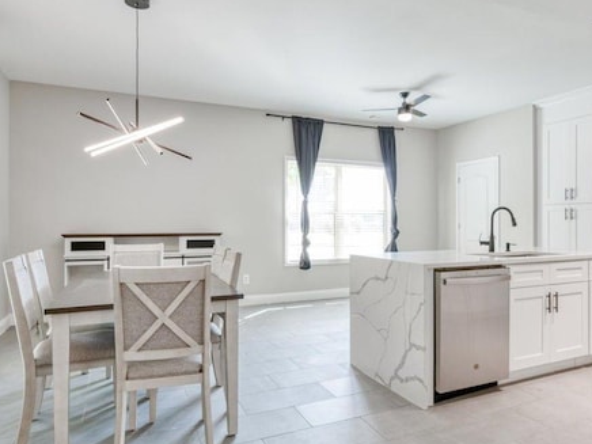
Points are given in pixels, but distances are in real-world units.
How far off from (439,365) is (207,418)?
148cm

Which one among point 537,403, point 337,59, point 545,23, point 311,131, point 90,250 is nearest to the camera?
point 537,403

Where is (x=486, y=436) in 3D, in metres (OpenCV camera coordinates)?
(1.08, 1.21, 2.35)

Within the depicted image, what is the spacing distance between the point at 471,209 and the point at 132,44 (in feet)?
17.5

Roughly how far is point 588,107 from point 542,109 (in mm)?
709

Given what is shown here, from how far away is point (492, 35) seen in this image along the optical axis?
143 inches

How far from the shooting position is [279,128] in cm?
635

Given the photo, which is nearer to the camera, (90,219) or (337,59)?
(337,59)

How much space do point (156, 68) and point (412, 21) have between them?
8.89ft

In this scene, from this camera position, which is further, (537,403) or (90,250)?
(90,250)

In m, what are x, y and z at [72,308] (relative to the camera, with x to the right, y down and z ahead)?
(-1.09, 0.43, 2.19)

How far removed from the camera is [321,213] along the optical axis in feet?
21.8

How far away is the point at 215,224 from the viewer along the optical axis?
5.97 metres

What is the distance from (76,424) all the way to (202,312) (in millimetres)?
1217

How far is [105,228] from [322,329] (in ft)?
9.76

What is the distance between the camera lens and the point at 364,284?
3.36 m

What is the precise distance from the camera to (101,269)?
5.43 m

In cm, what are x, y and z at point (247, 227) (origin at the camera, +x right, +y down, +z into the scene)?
(-67, 8, 614)

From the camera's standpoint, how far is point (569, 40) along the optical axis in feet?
12.0

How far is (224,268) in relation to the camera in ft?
10.9

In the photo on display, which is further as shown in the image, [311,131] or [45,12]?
[311,131]

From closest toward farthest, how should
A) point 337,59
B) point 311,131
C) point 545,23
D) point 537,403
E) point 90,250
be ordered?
point 537,403 < point 545,23 < point 337,59 < point 90,250 < point 311,131

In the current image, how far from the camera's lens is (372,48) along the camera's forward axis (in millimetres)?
3955
